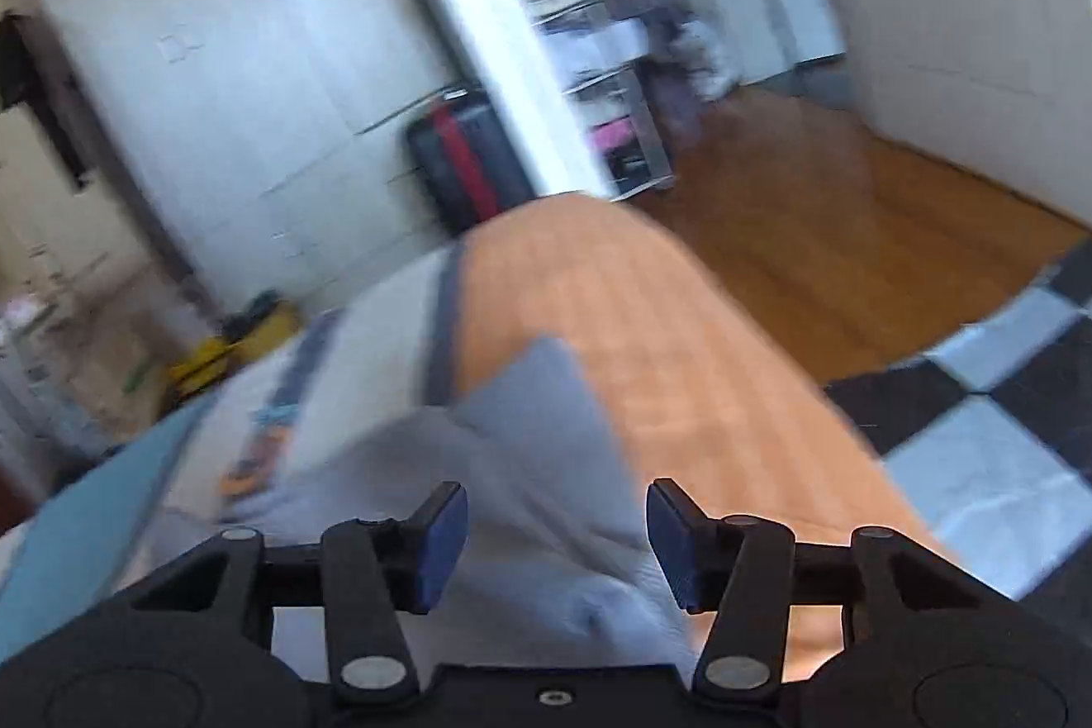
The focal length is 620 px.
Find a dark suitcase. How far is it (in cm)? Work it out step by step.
Position in the image: (463, 157)
Edge pixels: (421, 180), (507, 138)
Size in pixels = sqrt((507 - 421)^2 + (180 - 138)^2) = 96 px
Real size: about 18.6 cm
Distance = focal length * real size / size in pixels = 620 * 18.6 / 96 = 120.1 cm
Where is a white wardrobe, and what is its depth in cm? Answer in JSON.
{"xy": [248, 38], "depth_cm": 150.9}
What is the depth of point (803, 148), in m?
1.629
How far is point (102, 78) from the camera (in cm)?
139.3
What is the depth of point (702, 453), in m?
0.273
